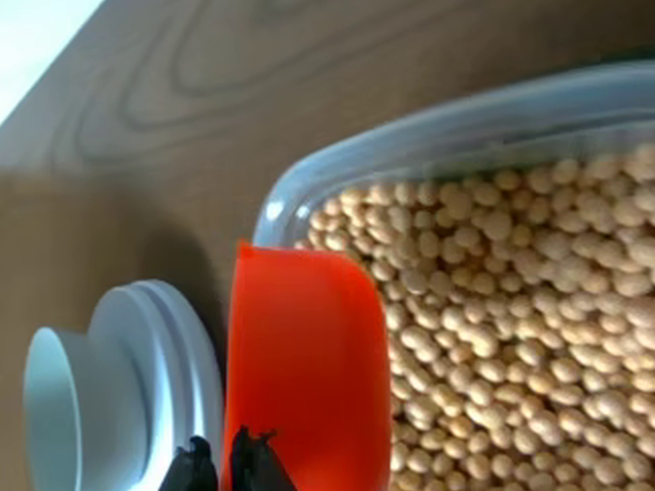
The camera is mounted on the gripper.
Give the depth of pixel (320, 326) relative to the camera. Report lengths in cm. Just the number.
11.9
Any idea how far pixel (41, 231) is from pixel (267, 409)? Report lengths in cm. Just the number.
64.4
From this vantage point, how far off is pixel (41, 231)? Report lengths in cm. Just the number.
67.8
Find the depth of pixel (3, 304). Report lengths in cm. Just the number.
82.2
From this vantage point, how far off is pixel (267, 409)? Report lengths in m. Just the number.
0.111
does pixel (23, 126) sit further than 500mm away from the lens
Yes
